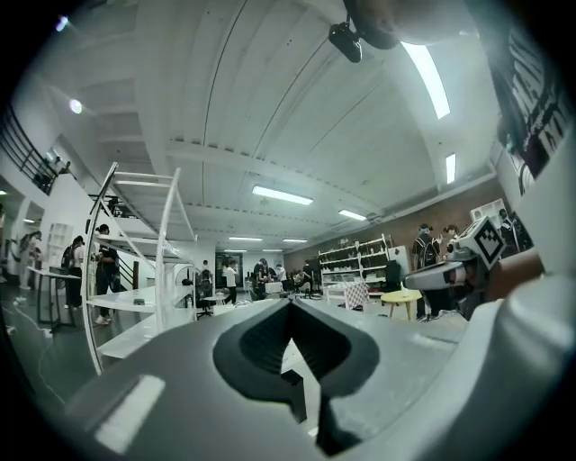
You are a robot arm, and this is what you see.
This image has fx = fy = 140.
Prompt: I need to know if point (397, 162) is closer than 1.2m to the camera. Answer in JSON.
Response: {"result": false}

Prompt: Please tell me the depth of point (364, 262) as seen from the camera. Use m. Answer in JSON.
Response: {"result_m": 4.26}

Prompt: Check the photo: how much farther is point (319, 231) than point (352, 258)? Use m. Answer in JSON.
Response: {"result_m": 1.17}

Prompt: Let me check the distance from point (213, 184) to point (264, 292). Use m. Answer in JSON.
Response: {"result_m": 2.98}

